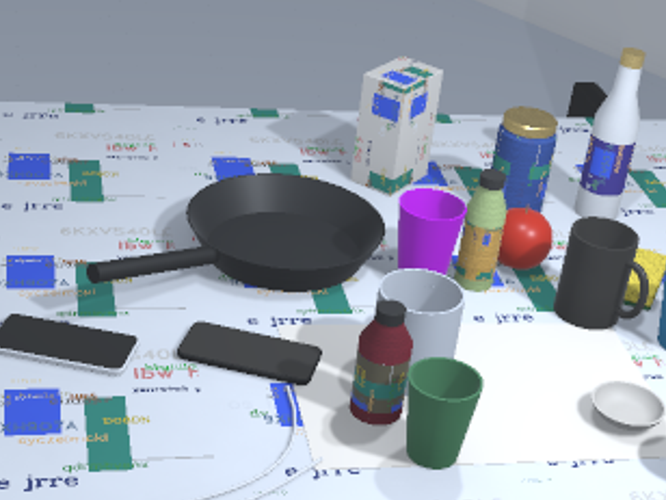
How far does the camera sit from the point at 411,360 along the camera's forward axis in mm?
1367

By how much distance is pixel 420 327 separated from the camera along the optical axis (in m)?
1.347

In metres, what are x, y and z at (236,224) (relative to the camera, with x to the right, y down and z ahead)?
(-0.120, -0.032, 1.670)

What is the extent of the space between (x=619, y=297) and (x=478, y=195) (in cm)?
20.3

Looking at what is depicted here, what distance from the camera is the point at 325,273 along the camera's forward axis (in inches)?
60.13

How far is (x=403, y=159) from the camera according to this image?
5.844 feet

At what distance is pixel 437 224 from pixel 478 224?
0.177 feet

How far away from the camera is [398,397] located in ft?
4.365

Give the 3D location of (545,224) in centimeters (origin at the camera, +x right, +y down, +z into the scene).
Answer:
(26.2, -3.2, 162.8)

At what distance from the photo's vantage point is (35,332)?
55.38 inches

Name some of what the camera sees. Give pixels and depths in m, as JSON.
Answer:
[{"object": "cup", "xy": [429, 234], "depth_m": 1.542}]

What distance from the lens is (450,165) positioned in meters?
1.898

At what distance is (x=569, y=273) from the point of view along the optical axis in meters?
1.533
